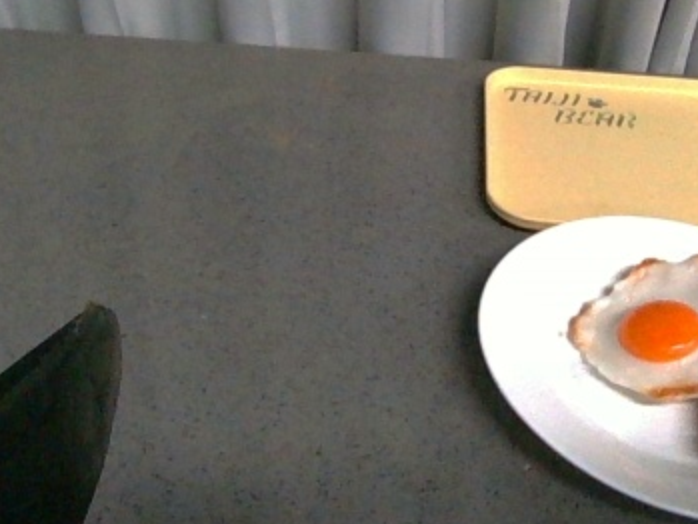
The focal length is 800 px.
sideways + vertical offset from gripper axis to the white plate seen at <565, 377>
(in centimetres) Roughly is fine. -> The gripper should go 10 cm to the right and 23 cm down.
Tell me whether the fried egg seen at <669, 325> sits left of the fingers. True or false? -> false
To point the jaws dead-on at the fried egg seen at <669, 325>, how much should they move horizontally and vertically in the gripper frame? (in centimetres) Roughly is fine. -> To center the fried egg seen at <669, 325> on the tool axis, the gripper moves 15 cm to the right and 21 cm down.
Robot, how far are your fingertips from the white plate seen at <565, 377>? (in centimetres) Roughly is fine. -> 33 cm in a straight line.
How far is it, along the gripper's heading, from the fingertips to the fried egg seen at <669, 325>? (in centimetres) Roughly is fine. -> About 24 cm.
